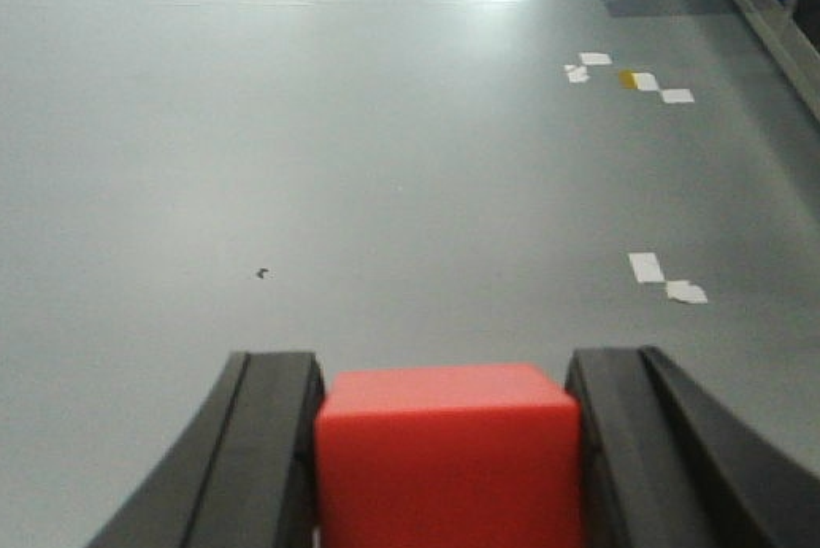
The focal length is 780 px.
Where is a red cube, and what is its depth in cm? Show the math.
Pixel: (449, 494)
Edges: (318, 487), (578, 479)
Size in pixels = √((578 − 318)² + (487 − 479)²) = 260 px
Physical size ≈ 3.4 cm
Depth = focal length × physical size ÷ size in pixels = 780 × 3.4 ÷ 260 = 10.2 cm
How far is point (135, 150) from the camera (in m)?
1.616
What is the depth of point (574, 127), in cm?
169.5
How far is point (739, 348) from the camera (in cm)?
129.9
